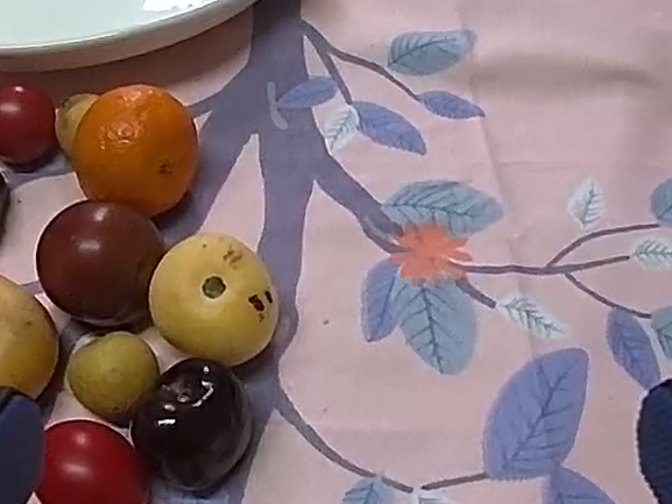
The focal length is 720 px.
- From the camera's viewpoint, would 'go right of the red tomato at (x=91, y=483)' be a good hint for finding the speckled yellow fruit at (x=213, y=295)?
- yes
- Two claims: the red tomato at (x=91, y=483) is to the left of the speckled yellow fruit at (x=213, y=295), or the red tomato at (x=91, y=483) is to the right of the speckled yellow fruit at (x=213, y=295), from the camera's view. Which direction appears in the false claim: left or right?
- right
